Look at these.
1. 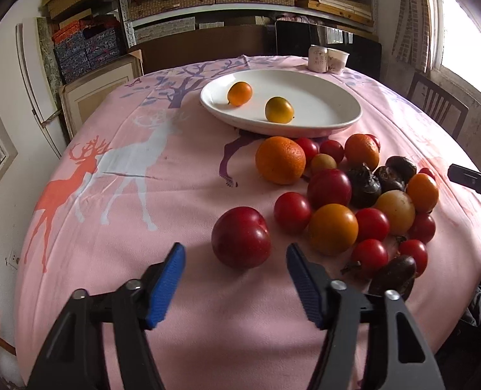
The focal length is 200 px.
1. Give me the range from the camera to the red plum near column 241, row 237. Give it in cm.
11.2
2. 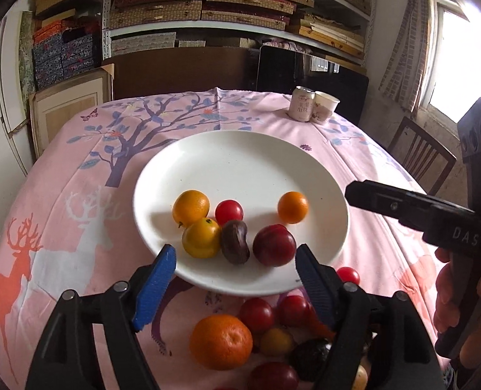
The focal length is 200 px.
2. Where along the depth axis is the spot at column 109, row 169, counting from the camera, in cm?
26.3
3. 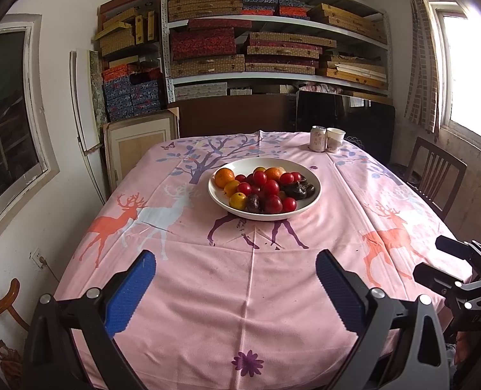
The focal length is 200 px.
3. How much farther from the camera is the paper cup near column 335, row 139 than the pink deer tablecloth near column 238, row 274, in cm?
37.7
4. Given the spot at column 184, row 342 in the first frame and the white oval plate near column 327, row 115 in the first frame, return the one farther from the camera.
white oval plate near column 327, row 115 in the first frame
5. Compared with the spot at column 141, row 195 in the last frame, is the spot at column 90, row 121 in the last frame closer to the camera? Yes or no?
no
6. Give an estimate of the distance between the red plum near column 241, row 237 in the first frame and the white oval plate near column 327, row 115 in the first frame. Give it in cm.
26.6
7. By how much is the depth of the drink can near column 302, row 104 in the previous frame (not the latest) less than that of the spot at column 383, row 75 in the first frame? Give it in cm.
65.2
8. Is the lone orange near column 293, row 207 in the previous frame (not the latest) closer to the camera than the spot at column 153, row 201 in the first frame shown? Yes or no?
no
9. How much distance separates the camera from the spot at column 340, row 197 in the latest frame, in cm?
44.0
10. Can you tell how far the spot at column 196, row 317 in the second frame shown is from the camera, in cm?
14.6
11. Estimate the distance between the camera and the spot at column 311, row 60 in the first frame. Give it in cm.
48.7
